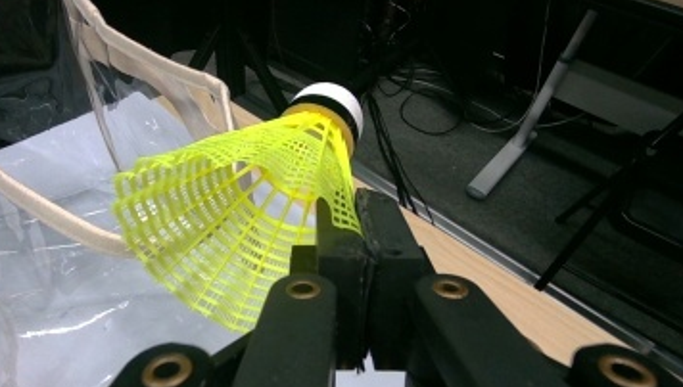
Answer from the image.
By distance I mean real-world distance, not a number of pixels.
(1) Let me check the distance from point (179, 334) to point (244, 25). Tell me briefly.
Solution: About 53.3 inches, straight-line.
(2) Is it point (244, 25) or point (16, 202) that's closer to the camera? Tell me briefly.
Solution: That would be point (16, 202).
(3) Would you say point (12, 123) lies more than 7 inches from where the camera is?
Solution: Yes
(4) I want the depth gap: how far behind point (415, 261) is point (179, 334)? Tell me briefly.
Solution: The gap is 9.8 inches.
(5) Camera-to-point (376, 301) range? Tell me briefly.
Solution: Roughly 3.2 inches from the viewpoint.
